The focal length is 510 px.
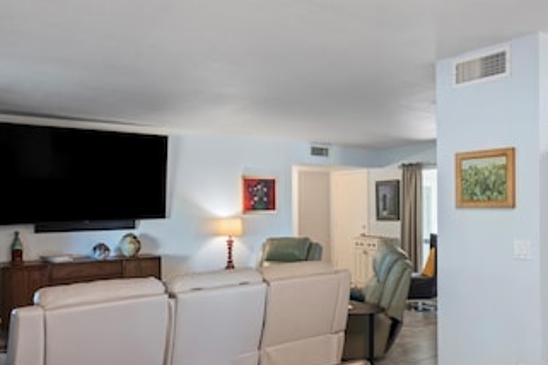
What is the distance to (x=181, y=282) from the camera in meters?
3.01

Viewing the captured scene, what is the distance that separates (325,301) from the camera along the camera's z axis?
3424 mm

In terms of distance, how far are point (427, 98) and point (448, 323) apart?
2188 millimetres

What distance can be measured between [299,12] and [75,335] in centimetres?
197

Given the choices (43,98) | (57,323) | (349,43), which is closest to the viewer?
(57,323)

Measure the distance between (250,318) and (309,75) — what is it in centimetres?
193

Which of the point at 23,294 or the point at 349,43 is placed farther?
the point at 23,294

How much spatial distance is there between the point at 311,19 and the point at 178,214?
14.6ft

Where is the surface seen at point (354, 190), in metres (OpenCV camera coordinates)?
(1.37, 0.14, 8.51)

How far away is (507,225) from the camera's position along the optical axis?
2.99 metres

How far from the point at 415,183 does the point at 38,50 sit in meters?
5.41

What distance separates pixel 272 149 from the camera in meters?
7.61

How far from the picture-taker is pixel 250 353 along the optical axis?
3.23 m

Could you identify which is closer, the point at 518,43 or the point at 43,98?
the point at 518,43

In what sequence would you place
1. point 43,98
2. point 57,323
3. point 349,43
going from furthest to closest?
point 43,98 > point 349,43 > point 57,323

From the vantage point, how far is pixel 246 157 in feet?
24.3

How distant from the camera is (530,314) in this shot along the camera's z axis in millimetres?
2806

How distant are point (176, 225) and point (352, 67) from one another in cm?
384

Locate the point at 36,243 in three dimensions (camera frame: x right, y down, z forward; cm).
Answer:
(-251, 68, 608)

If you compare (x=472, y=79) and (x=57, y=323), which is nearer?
(x=57, y=323)

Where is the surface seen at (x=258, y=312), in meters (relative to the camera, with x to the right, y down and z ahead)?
(-0.08, 0.80, 3.16)

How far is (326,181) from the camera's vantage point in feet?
29.9

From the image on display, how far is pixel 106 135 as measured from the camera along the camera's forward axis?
20.3 ft
